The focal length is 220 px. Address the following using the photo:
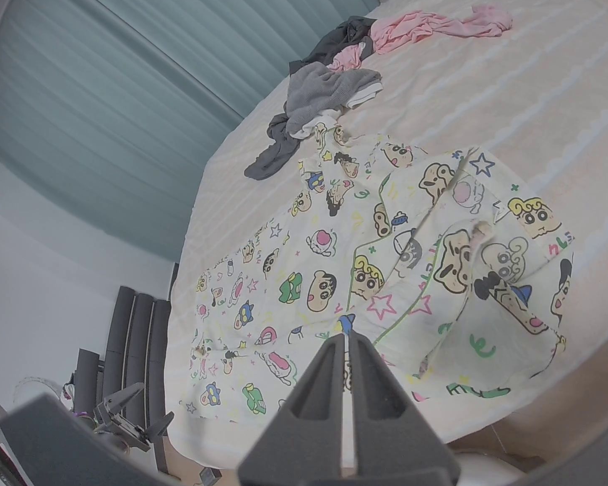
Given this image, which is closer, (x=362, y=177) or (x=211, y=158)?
(x=362, y=177)

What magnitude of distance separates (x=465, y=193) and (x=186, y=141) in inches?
69.43

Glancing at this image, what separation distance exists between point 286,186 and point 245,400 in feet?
1.236

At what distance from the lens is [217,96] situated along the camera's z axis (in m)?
1.226

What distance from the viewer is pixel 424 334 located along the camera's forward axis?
0.144 metres

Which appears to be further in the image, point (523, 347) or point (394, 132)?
point (394, 132)

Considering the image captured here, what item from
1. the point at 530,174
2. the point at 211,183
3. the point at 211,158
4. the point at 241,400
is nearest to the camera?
the point at 530,174

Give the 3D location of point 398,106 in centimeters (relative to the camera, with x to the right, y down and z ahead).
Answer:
(15.0, -22.7, 29.4)

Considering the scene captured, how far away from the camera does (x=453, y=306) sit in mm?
140

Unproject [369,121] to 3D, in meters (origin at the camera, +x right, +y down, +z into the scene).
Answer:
(0.111, -0.215, 0.334)

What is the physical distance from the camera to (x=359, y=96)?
37.2cm

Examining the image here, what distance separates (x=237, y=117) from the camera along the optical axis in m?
1.366

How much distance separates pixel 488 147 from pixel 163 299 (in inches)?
99.55

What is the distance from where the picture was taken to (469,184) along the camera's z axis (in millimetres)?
175

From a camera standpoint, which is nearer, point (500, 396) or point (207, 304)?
point (500, 396)

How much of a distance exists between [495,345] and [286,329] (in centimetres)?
23.6

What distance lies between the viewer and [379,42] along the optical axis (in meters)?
0.411

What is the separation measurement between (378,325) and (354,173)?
0.694 feet

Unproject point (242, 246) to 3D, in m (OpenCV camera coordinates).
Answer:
(-0.125, 0.008, 0.442)

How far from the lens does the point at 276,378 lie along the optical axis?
0.244 m

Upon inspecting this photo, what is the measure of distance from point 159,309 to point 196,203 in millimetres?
1432

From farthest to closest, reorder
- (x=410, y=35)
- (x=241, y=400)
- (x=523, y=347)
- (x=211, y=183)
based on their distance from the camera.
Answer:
(x=211, y=183) → (x=410, y=35) → (x=241, y=400) → (x=523, y=347)

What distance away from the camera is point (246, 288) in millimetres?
386
